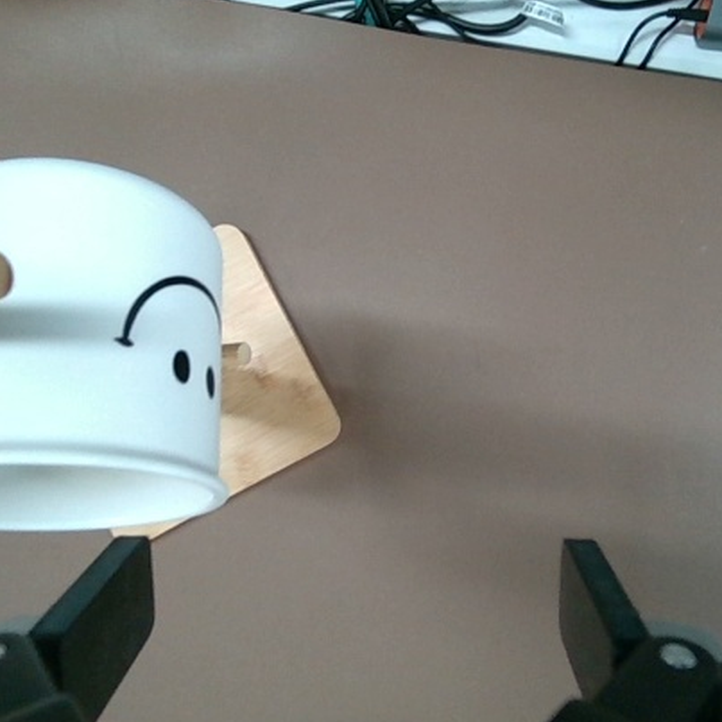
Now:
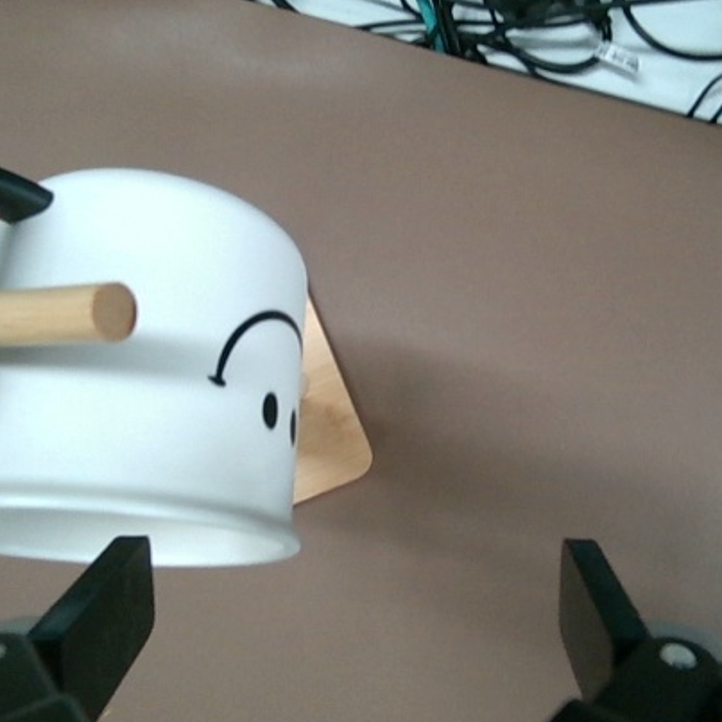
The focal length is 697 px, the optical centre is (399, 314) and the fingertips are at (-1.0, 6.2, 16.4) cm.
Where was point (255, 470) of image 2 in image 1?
[171, 419]
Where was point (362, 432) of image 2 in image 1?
[329, 401]
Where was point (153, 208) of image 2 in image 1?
[52, 191]
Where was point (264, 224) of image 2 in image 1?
[166, 199]
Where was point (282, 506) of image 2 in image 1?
[202, 451]
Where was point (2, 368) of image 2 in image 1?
out of view
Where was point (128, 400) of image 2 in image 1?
[39, 364]
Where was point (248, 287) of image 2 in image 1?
[150, 256]
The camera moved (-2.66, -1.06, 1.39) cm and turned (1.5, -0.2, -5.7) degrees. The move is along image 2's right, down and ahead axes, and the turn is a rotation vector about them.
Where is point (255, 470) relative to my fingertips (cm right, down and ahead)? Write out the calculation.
Same point in image 1: (171, 419)
Lens distortion: small
Without the rotation = (171, 419) rotated by (-1.5, 0.2, 5.7) degrees = (163, 414)
Disparity in x = 163 − 255 = -92 px
Pixels from centre = 163 − 399 = -236 px
Depth = (focal length × move right − pixels from centre × move ahead) / disparity = (697 × (-2.66) − (-236) × 1.39) / (-92) = (-1854.02 − (-328.04)) / (-92) = -1525.98 / (-92) = 16.6 cm
Right of the camera = (x − centre x) × depth / focal length = (255 − 399) × 16.6 / 697 = -3.4 cm
Down from the camera = (y − centre y) × depth / focal length = (470 − 314) × 16.6 / 697 = 3.7 cm
Offset = (right, down, depth) − fingertips = (-3.4, 3.7, 16.6) − (-1.0, 6.2, 16.4) = (-2.4, -2.5, 0.2) cm
Between the fingers? no
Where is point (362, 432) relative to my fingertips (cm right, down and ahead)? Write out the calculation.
Same point in image 1: (329, 401)
Lens distortion: small
Without the rotation = (329, 401) rotated by (-1.5, 0.2, 5.7) degrees = (322, 412)
Disparity in x = 322 − 362 = -40 px
Pixels from centre = 322 − 399 = -77 px
Depth = (focal length × move right − pixels from centre × move ahead) / disparity = (697 × (-2.66) − (-77) × 1.39) / (-40) = (-1854.02 − (-107.03)) / (-40) = -1746.99 / (-40) = 43.7 cm
Right of the camera = (x − centre x) × depth / focal length = (362 − 399) × 43.7 / 697 = -2.3 cm
Down from the camera = (y − centre y) × depth / focal length = (432 − 314) × 43.7 / 697 = 7.4 cm
Offset = (right, down, depth) − fingertips = (-2.3, 7.4, 43.7) − (-1.0, 6.2, 16.4) = (-1.3, 1.2, 27.3) cm
Between the fingers? no
